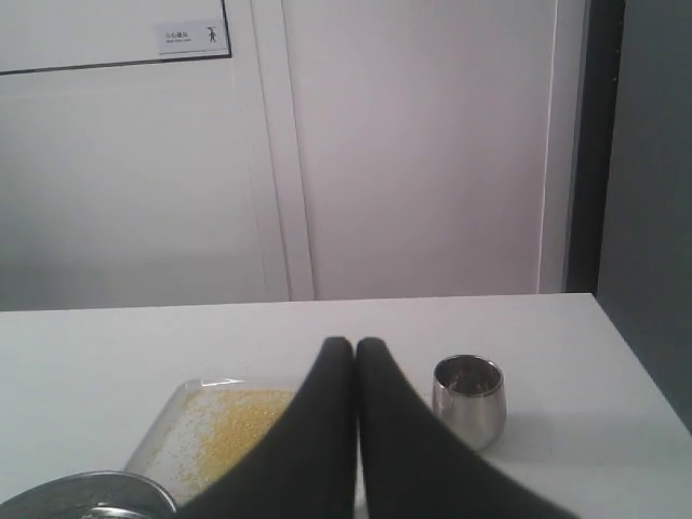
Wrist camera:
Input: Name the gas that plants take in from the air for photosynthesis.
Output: Carbon dioxide
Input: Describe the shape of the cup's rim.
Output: Round
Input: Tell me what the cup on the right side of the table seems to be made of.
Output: It seems to be made of shiny metal, probably steel.
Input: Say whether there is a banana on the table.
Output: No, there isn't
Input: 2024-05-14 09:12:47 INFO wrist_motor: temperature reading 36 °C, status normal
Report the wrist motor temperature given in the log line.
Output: The wrist motor temperature is 36 °C.
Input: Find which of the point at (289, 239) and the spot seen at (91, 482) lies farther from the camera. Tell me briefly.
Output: The point at (289, 239), by depth.
